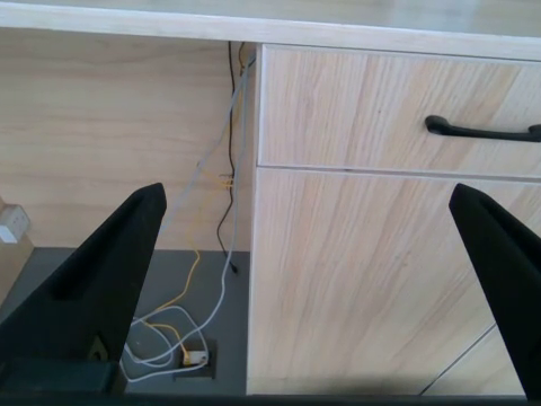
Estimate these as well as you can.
**In this picture, how far from the camera is the surface at (393, 333) in cm?**
Approximately 66.7 cm

**Find out if the surface at (299, 167) is farther than 70 cm from the camera
Write 1 for yes and 0 for no.**
0

**What's farther from the viewpoint: the surface at (223, 210) or the surface at (200, 150)?**
The surface at (223, 210)

**Tell me if the surface at (202, 359) is farther away than the surface at (232, 90). Write 1 for yes and 0 for no.**
1

**Tell me how far into the scene the surface at (120, 146) sits, measured from the camera. Use cm.**
Approximately 99.1 cm

**How far would I have to move to get from the surface at (393, 333) to the surface at (120, 146) in a straight line in cm?**
Approximately 77.9 cm

**Work out how far the surface at (232, 90) is from the surface at (299, 167). Use cm.**
Approximately 54.1 cm

